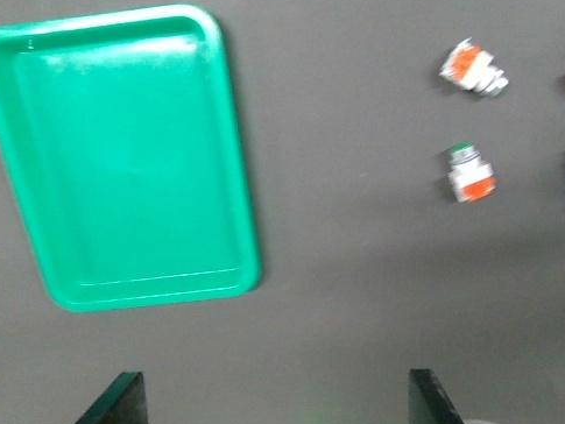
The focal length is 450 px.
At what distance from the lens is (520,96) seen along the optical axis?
0.500 meters

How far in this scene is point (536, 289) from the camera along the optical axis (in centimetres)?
56.3

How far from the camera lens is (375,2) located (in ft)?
1.585

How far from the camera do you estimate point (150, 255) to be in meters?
0.577

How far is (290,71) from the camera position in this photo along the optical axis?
50.7cm

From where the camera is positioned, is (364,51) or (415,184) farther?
(415,184)

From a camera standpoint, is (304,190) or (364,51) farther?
(304,190)

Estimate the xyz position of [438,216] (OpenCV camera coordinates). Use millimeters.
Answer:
(192, 5, 544)

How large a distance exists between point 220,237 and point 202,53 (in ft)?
0.701

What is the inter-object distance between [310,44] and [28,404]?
0.626m

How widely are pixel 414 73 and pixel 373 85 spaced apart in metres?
0.047

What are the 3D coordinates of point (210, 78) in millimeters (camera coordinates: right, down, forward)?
(-79, -148, 512)

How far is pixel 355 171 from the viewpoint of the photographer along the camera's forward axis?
0.535m

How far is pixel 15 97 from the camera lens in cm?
52.4

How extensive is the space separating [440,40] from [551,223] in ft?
0.857

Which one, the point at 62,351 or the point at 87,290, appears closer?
the point at 87,290

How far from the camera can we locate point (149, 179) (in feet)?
1.805

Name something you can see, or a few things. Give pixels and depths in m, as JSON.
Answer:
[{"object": "green-tipped buttons", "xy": [470, 174], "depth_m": 0.501}, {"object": "green tray", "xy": [118, 156], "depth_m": 0.544}]
